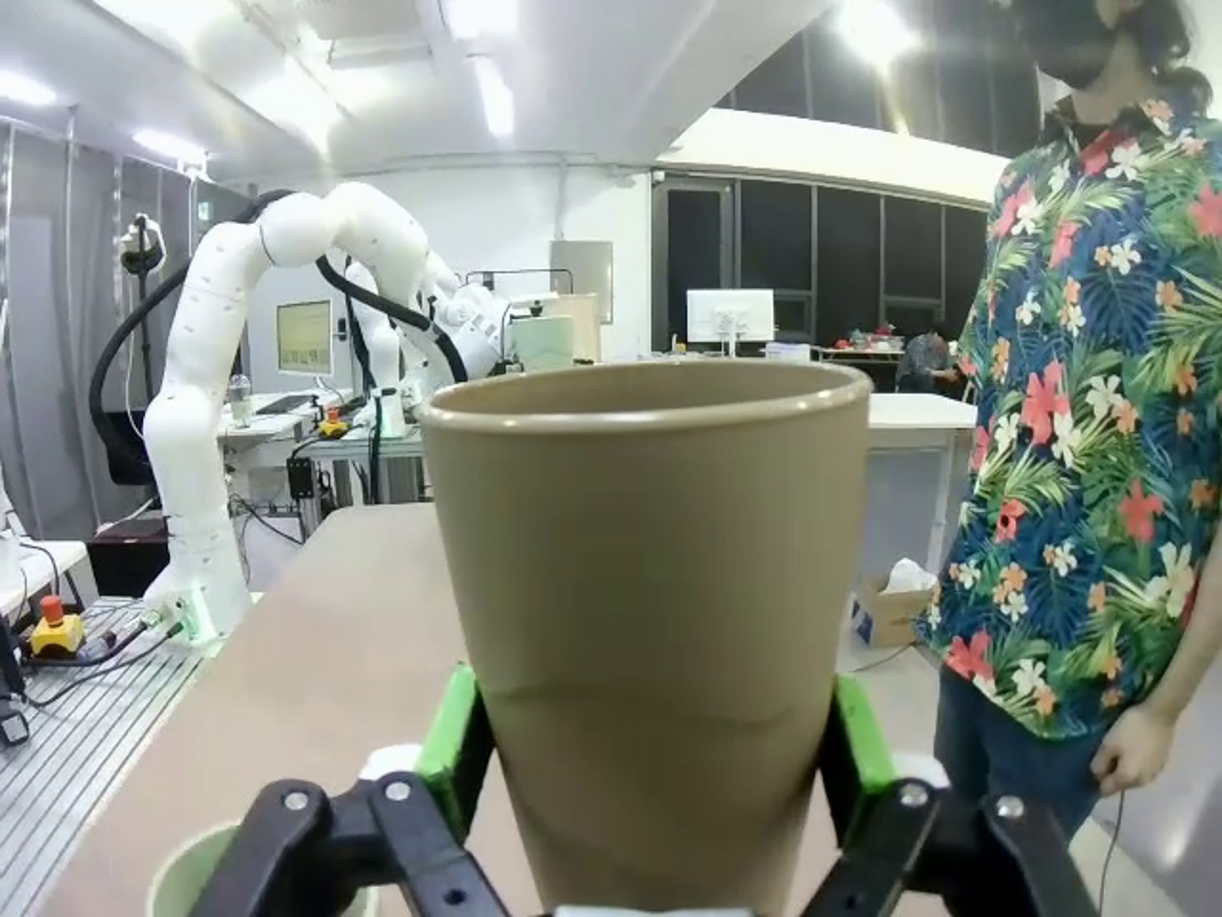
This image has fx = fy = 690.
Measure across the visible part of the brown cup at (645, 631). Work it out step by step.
Physical size ~ 5.9 cm
Edges: (461, 622), (839, 641)
Apparent size = sqrt((839 - 461)**2 + (641 - 622)**2) = 378 px
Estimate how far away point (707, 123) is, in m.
5.618
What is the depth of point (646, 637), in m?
0.087
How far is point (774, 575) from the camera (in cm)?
8.6
